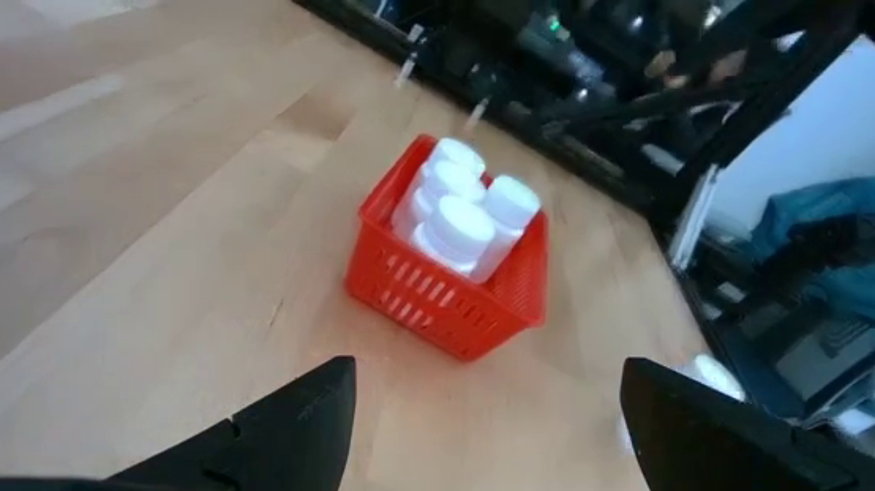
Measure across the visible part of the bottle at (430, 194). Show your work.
Actual size ≈ 5.5 cm
Opposite edges: (394, 215), (471, 172)
Size in pixels = √((471 − 394)² + (215 − 172)²) = 88 px
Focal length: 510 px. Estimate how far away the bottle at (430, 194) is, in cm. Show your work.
Distance = focal length × actual size / size in pixels = 510 × 5.5 / 88 = 31.9 cm
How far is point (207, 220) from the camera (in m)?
0.288
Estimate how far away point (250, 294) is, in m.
0.266
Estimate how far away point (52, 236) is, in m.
0.229
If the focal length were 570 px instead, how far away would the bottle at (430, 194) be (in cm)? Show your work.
Distance = focal length × actual size / size in pixels = 570 × 5.5 / 88 = 35.6 cm
